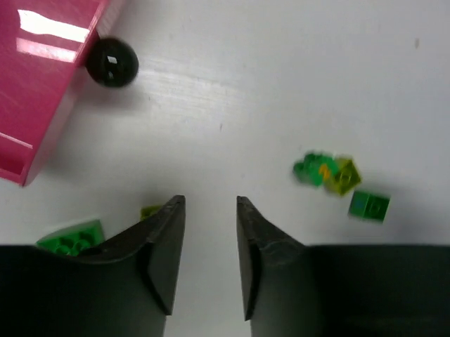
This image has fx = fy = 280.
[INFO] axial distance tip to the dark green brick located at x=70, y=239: 0.9 inches.
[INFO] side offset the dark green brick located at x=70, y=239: 4.9 inches to the left.
